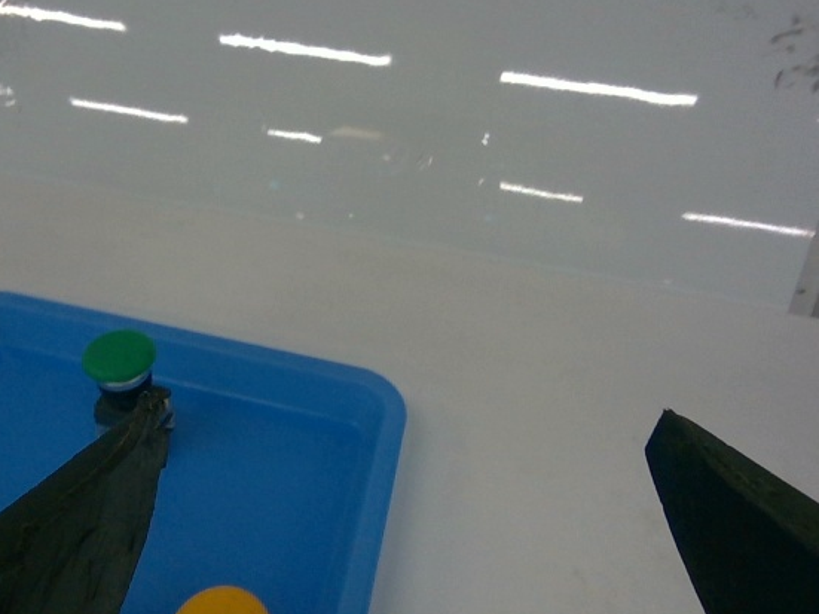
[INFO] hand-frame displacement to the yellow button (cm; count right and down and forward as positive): (-6, +15, +6)
